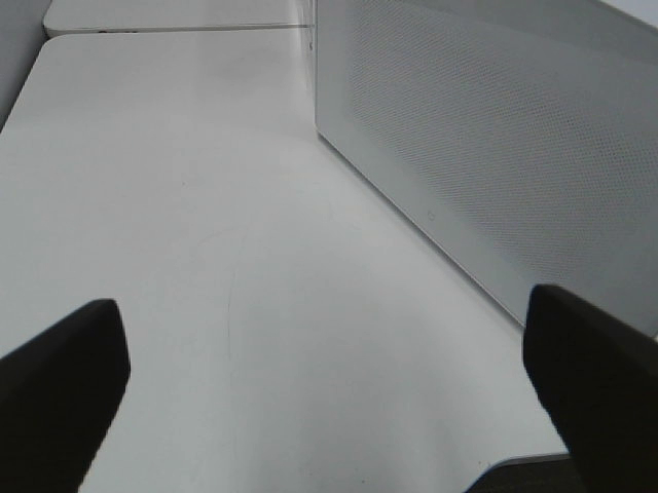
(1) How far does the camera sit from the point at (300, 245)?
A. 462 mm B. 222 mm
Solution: A
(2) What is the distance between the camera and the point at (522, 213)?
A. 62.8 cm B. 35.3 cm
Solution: B
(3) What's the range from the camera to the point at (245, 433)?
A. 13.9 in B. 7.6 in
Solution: A
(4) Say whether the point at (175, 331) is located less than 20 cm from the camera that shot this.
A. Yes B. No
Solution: B
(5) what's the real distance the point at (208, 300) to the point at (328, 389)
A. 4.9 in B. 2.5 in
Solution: A
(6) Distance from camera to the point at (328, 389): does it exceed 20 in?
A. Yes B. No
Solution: B
